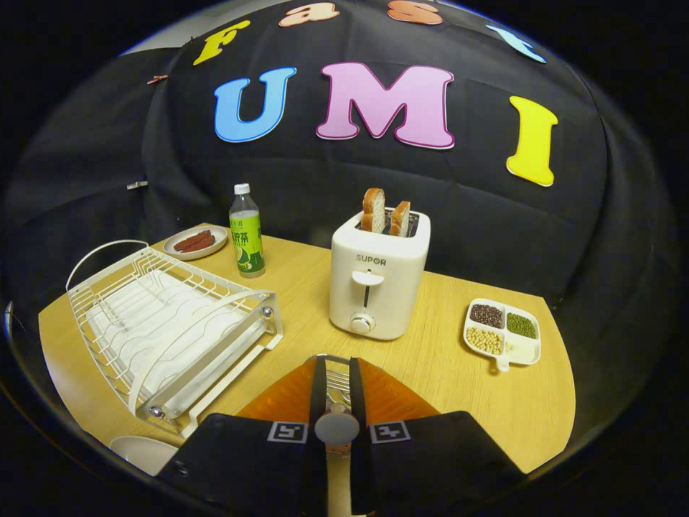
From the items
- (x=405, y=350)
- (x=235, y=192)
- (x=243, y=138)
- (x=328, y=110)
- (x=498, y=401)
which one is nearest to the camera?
(x=498, y=401)

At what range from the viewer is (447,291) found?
1.467 ft

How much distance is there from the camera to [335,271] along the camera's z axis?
302 mm

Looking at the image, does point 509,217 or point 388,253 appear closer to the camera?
point 388,253

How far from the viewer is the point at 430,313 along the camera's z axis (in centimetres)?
38.1

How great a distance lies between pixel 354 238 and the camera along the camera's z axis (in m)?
0.278

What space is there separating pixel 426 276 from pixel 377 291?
270 mm

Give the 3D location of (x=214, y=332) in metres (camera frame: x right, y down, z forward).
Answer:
(-0.192, 0.123, 0.291)

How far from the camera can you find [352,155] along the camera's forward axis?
1.750 feet

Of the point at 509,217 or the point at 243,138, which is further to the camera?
the point at 243,138

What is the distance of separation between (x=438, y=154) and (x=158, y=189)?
1052 mm

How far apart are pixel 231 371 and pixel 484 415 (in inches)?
12.45

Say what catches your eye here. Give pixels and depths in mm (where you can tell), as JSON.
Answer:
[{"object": "counter", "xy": [450, 373], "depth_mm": 252}, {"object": "spoon", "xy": [336, 426], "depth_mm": 62}, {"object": "plate", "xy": [143, 452]}, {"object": "wire basket", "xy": [341, 382]}]

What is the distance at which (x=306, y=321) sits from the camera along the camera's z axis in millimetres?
359

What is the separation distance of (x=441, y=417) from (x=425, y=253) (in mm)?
225

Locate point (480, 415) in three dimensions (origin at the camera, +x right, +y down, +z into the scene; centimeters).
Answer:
(16.2, 20.8, 17.9)

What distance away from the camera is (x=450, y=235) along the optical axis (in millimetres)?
564

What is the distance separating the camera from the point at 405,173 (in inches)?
20.60
